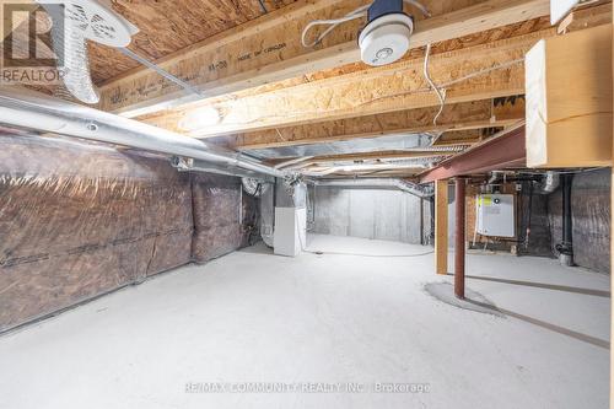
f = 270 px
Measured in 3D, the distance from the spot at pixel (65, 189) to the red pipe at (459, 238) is 5.78 meters.
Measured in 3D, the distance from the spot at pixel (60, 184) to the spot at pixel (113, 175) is 0.69 meters.
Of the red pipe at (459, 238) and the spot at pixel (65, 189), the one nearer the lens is the spot at pixel (65, 189).
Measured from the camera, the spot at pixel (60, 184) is 3.53 meters away.
